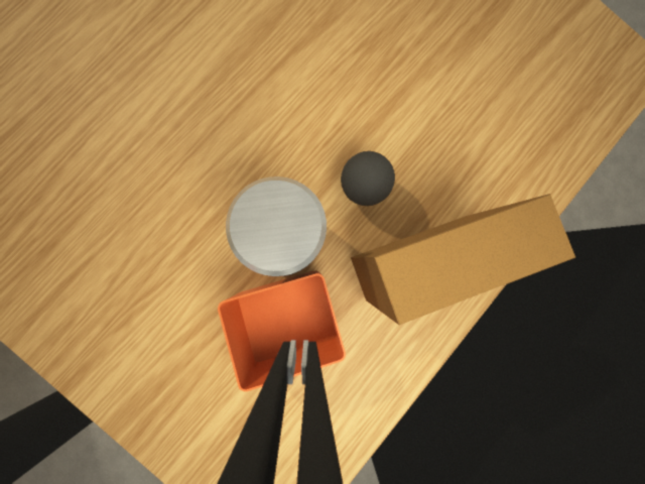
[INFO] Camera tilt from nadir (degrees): 5
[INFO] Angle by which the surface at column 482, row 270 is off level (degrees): 0
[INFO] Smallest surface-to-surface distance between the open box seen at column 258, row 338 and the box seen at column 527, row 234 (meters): 0.04
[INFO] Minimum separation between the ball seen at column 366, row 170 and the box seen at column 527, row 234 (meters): 0.05
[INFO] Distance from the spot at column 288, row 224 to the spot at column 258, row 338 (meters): 0.16
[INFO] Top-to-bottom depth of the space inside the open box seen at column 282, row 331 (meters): 0.06
